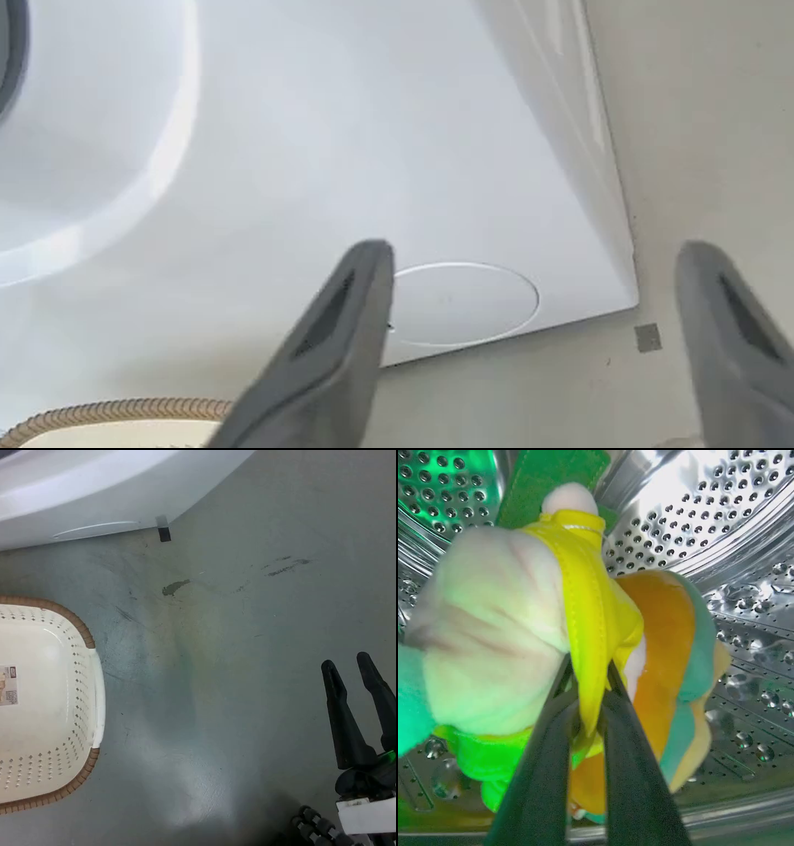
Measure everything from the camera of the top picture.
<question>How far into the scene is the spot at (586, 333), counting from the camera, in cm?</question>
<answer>51.3 cm.</answer>
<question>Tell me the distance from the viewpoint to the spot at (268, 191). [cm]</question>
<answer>37.3 cm.</answer>
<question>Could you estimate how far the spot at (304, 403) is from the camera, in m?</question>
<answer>0.082 m.</answer>
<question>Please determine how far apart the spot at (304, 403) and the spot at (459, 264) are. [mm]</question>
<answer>345 mm.</answer>
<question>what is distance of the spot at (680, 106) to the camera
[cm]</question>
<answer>58.2 cm.</answer>
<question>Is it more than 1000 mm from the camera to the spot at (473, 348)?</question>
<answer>Nope.</answer>
